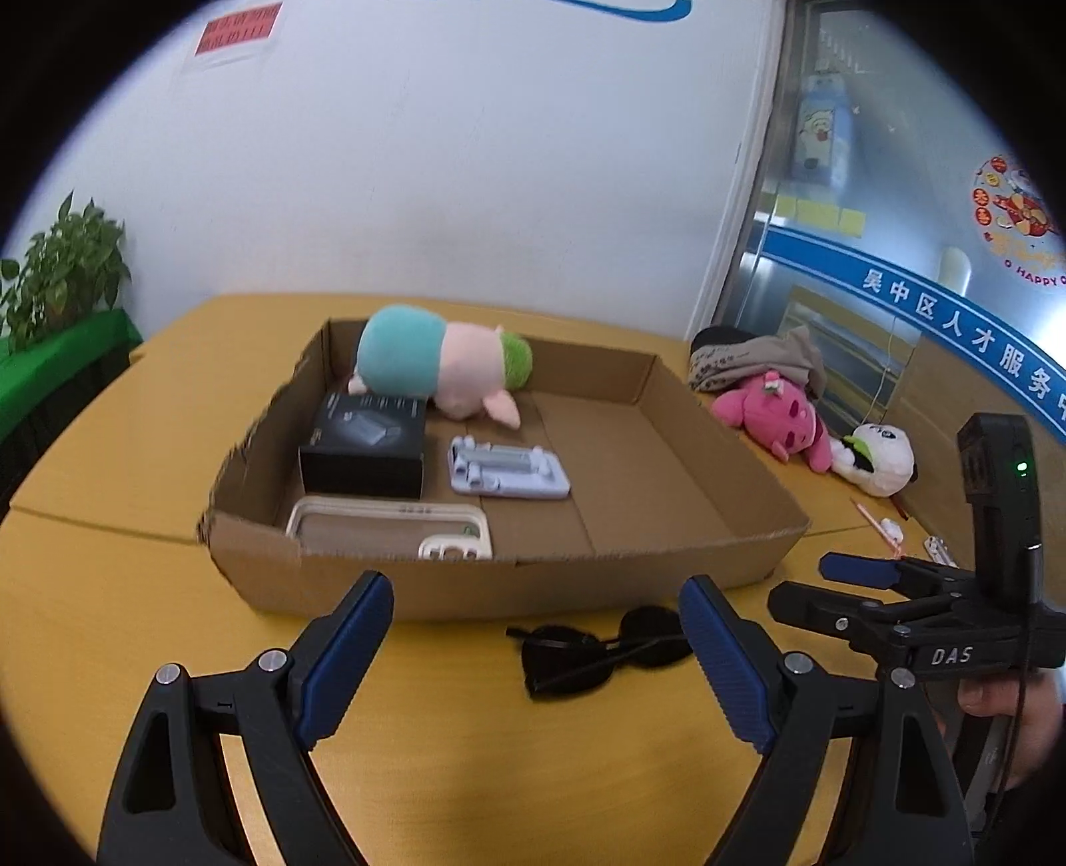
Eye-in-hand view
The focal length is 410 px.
the pink plush located at <773, 417> depth estimate = 0.548m
farther from viewpoint the cardboard box located at <600, 580> vs the grey phone stand located at <510, 467> = the grey phone stand
distance camera to the plush pig located at <434, 370> = 0.389m
greater camera distance (the panda plush located at <880, 453>, the black carton located at <367, 443>) = the panda plush
further back: the beige phone case located at <394, 527> or the pencil located at <873, 520> = the pencil
physical length of the grey phone stand located at <510, 467> = 0.109m
